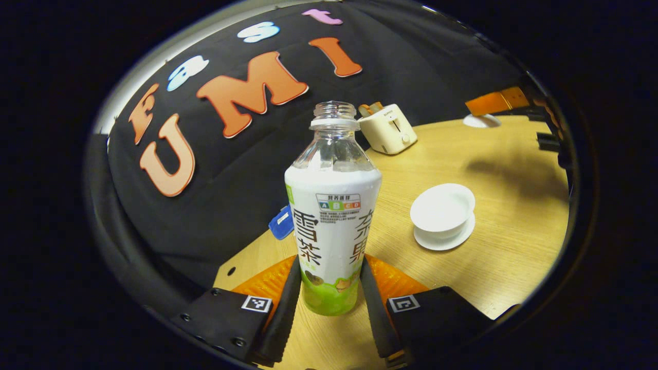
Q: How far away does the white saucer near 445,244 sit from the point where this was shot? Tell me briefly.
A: Around 13.1 cm.
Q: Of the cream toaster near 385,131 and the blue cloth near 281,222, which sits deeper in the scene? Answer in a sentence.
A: The blue cloth sits farther back.
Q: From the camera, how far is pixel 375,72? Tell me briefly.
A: Roughly 47.4 cm from the viewpoint.
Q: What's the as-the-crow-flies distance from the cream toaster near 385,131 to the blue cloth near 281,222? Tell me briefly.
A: Approximately 42.8 cm.
